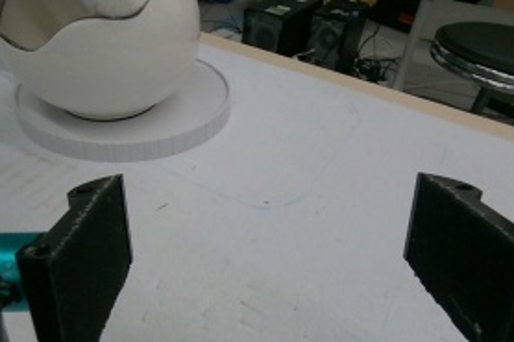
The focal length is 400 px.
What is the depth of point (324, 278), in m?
0.21
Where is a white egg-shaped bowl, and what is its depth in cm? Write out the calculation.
Location: (102, 67)
Opposite edges: (4, 60), (193, 60)
Size in the image = 193 - 4 = 189 px
True size: about 11.6 cm
Distance from the camera = focal length * true size / size in the image = 400 * 11.6 / 189 = 24.6 cm
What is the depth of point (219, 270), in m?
0.21
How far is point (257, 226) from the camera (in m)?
0.23
